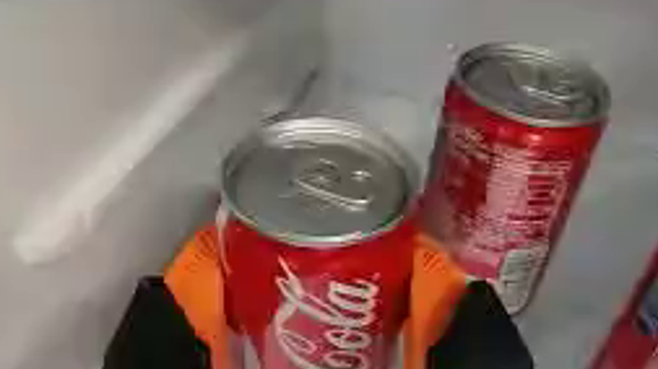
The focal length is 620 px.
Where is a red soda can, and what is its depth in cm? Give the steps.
Location: (318, 190)
Edge pixels: (228, 286), (407, 296)
Size in pixels = √((407 − 228)² + (296 − 286)²) = 179 px
Actual size ≈ 4.8 cm
Depth = focal length × actual size ÷ size in pixels = 620 × 4.8 ÷ 179 = 16.6 cm
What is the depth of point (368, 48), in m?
0.41
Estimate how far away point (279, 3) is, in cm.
31.4
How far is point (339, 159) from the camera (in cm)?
17.2
